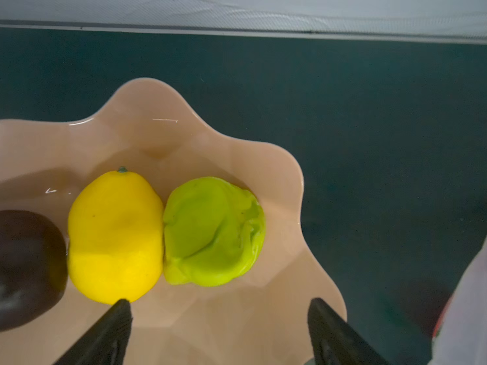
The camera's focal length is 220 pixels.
To grab the lemon seen at (116, 237), do I steer left or right? left
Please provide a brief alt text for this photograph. Gripper above yellow, green and dark items in a dish
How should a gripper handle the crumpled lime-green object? It should close gently around the sides, since the object looks soft and could be deformed by a firm squeeze.
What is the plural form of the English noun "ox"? Oxen
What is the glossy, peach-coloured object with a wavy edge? It is a shallow tray or dish with a scalloped rim.
